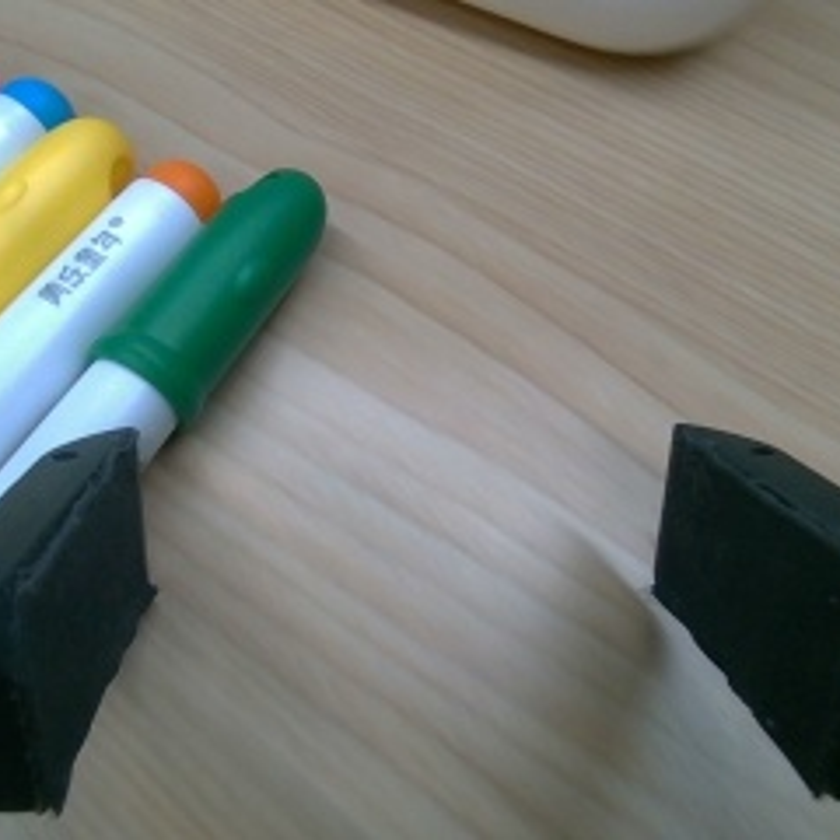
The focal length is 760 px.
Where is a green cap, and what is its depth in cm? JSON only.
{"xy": [194, 323], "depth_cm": 10.9}
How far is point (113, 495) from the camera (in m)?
0.077
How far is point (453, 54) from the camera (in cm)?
16.3
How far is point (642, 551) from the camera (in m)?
0.112
